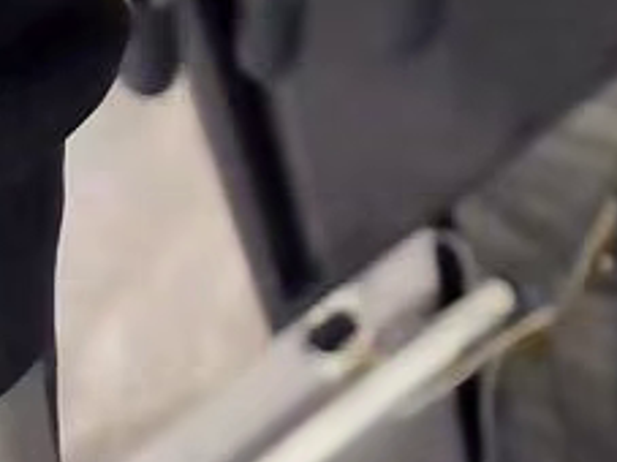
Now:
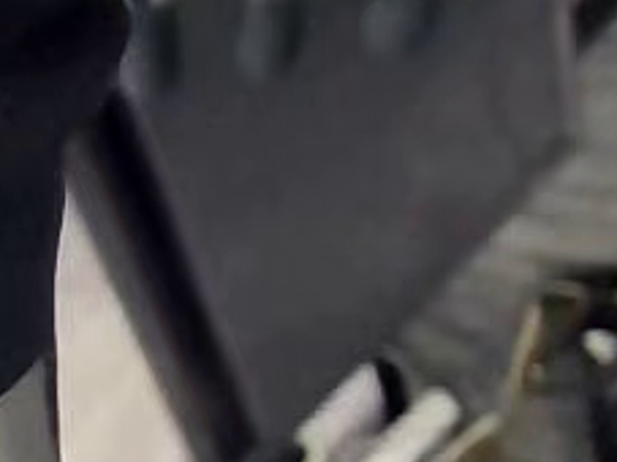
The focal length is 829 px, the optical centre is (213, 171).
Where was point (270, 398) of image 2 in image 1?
[333, 234]
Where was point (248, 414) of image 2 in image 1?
[311, 249]
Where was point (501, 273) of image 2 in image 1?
[582, 164]
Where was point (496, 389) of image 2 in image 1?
[557, 283]
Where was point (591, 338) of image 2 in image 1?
out of view
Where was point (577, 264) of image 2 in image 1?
out of view
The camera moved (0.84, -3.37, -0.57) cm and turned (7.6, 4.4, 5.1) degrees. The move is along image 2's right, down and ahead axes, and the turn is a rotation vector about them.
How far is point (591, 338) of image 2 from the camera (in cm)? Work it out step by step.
Same point in image 1: out of view, so can't triangulate
Estimated depth ~ 91.5 cm
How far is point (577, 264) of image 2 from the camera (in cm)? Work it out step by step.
Same point in image 1: out of view, so can't triangulate
Estimated depth ~ 94.0 cm
